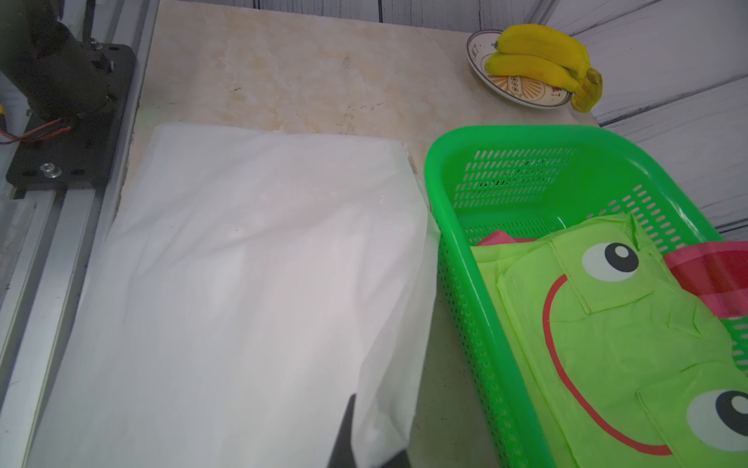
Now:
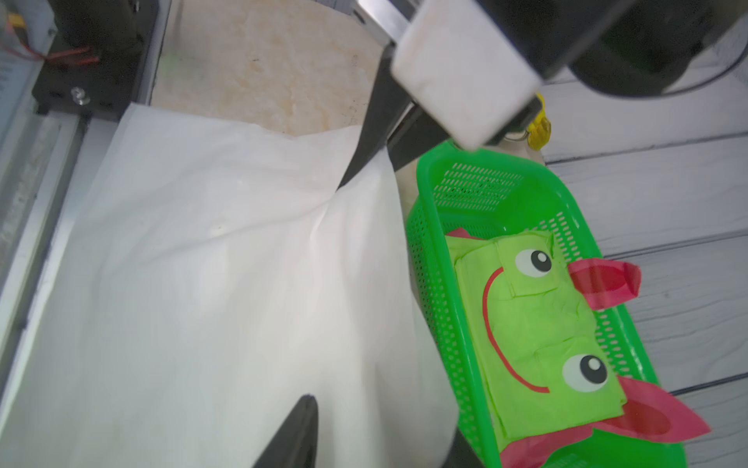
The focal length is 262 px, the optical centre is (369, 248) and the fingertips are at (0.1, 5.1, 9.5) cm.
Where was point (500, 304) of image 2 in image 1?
[569, 327]
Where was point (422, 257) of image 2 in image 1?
[450, 281]
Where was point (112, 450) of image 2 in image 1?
out of view
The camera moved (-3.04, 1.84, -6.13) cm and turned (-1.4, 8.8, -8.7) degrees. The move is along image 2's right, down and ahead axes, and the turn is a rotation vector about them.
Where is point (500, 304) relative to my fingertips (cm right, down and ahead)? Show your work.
In image 1: (569, 327)
Lens distortion: small
Without the rotation = (569, 327) rotated by (1.4, -8.8, 8.7) degrees = (499, 337)
Shift in y = 337 - 304 = 33 px
Pixels from centre = 337 - 248 = 89 px
Depth = (focal length * move down - pixels from centre * move ahead) / shift = (262 * 1.84 - 89 * (-6.13)) / 33 = (482.08 - (-545.57)) / 33 = 1027.65 / 33 = 31.1 cm
Right of the camera: about 15.6 cm
Down from the camera: about 6.3 cm
From the fingertips = (right, down, depth) - fingertips = (15.6, 6.3, 31.1) - (0.1, 5.1, 9.5) = (15.5, 1.2, 21.6) cm
Is that point where the fingertips would close? no
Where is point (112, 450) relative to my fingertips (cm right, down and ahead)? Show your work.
In image 1: out of view, so can't triangulate
Depth: about 18.1 cm
Right of the camera: about -17.9 cm
Down from the camera: about 13.0 cm
From the fingertips = (right, down, depth) - fingertips = (-17.9, 13.0, 18.1) - (0.1, 5.1, 9.5) = (-18.0, 7.9, 8.6) cm
Is that point where the fingertips would close? no
